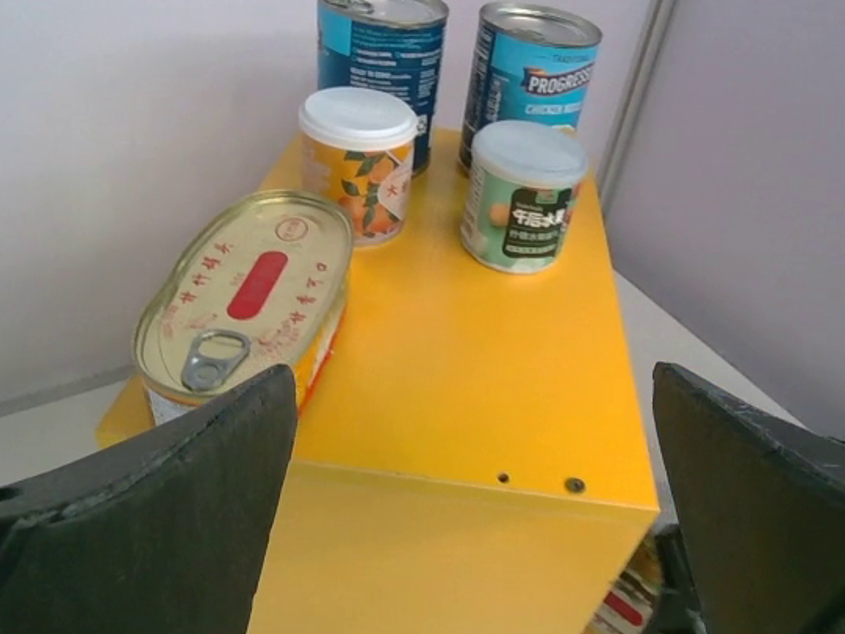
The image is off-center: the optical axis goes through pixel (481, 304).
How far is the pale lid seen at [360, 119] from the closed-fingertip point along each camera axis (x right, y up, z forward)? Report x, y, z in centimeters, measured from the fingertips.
(-6.5, 12.1, 18.7)
